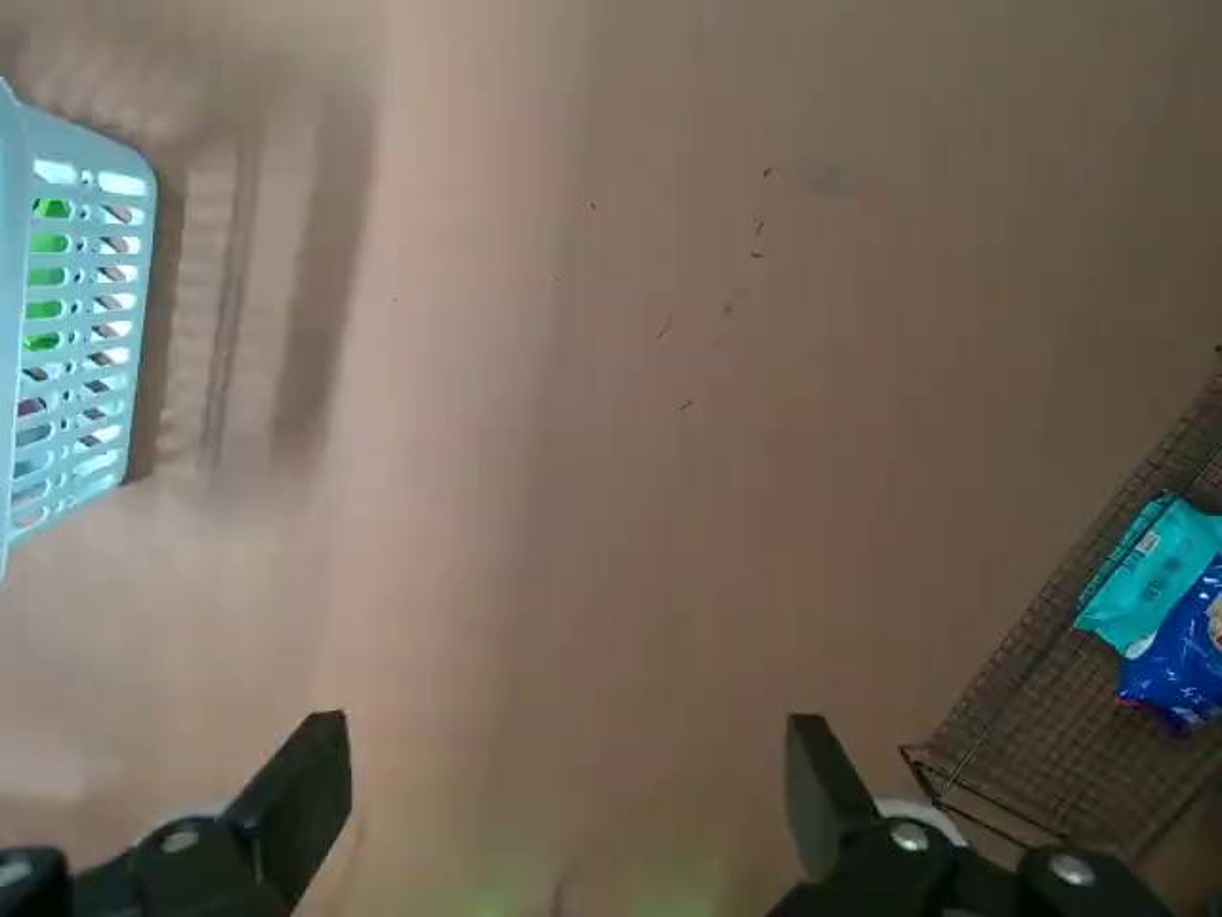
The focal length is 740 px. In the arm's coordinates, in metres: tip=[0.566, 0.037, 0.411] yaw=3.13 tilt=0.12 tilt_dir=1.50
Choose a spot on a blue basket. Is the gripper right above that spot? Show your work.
Blue basket: pixel (79, 195)
Going straight down, the gripper lands at: (607, 410)
Gap right in the picture ≈ -0.297 m
Gap up in the picture ≈ 0.145 m
Picture right, in the arm's axes = (cos(yaw), sin(yaw)) = (cos(3.13), sin(3.13)) = (-1.000, 0.012)
Picture up, in the arm's axes = (-sin(yaw), cos(yaw)) = (-0.012, -1.000)
Move = gap right · picture right + gap up · picture up = -0.297 · (-1.000, 0.012) + 0.145 · (-0.012, -1.000) = (0.295, -0.149) m
New position = tip + move = (0.566, 0.037) + (0.295, -0.149) = (0.861, -0.112) m
Distance to move = √(0.295² + (-0.149)²) = 0.330 m
Lined up (within 0.02 m)? 0.330 ≥ 0.02, so no
